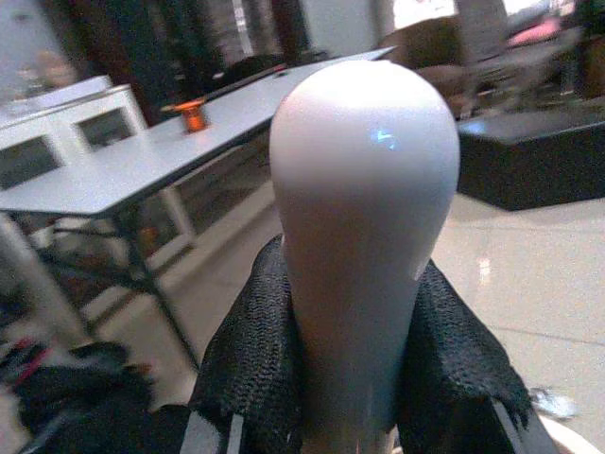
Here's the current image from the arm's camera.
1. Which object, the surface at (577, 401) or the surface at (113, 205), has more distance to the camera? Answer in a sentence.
Of the surface at (577, 401) and the surface at (113, 205), the camera is farther from the surface at (577, 401).
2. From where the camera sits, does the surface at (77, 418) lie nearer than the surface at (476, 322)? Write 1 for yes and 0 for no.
0
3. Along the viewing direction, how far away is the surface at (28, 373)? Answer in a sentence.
In camera coordinates, the surface at (28, 373) has a depth of 35 in.
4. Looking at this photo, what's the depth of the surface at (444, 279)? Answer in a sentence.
The distance from the camera to the surface at (444, 279) is 3 in.
